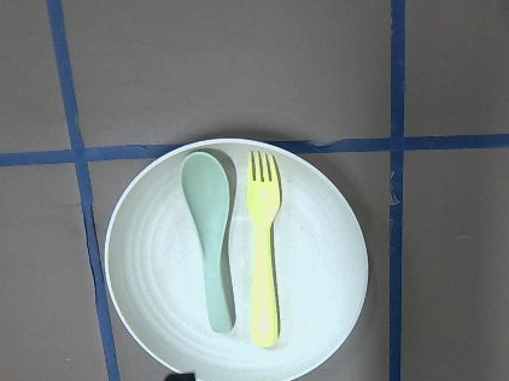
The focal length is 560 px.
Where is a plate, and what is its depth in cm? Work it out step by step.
Pixel: (153, 269)
Edges: (105, 264), (367, 264)
Size in pixels = 367 - 105 = 262 px
Real size: about 19.8 cm
Distance = focal length * real size / size in pixels = 560 * 19.8 / 262 = 42.3 cm
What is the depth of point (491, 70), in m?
0.401
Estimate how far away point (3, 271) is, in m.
0.455
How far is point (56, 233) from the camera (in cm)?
44.5
